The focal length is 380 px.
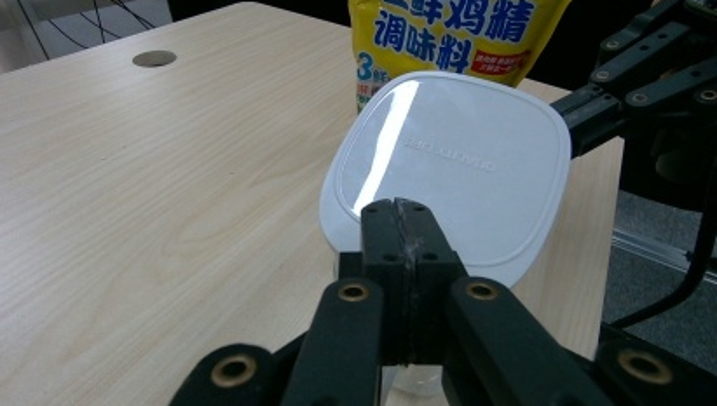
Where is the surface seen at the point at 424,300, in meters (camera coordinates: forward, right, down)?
(0.081, 0.014, 0.021)

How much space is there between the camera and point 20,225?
25.7cm

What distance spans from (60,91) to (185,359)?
351 millimetres

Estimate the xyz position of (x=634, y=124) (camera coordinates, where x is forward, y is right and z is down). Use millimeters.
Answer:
(171, 127, -36)

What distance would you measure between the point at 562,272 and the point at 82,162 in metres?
0.38

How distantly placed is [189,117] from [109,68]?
156mm

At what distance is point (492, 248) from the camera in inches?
4.72

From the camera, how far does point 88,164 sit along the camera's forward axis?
1.017 feet

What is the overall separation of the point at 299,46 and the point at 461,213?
1.541ft

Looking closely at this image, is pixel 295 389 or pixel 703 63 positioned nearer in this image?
pixel 295 389

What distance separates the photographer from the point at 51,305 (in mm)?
216

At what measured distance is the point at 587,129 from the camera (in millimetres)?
172

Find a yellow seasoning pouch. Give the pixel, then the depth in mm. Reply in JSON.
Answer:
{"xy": [447, 35], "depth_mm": 224}

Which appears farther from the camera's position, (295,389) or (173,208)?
(173,208)

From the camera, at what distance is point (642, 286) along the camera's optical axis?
1.21m

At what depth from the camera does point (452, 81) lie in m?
0.17

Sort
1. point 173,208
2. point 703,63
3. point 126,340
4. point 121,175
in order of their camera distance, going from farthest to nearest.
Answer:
1. point 121,175
2. point 173,208
3. point 126,340
4. point 703,63

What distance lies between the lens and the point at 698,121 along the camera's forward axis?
6.35 inches
